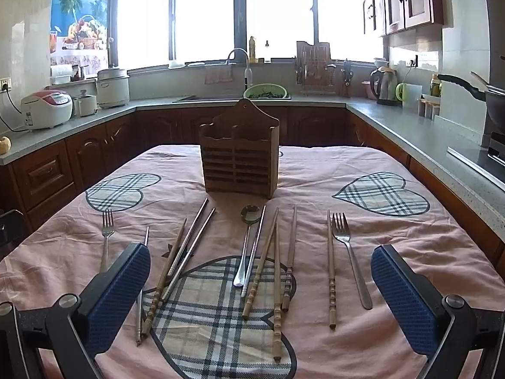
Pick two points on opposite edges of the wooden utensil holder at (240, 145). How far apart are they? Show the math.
Actual size ≈ 17.9 cm
Edge pixels: (237, 192), (240, 100)
Apparent size = √((240 − 237)² + (192 − 100)²) = 92 px
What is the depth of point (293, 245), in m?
0.356
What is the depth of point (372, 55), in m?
2.062
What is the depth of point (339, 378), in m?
0.168
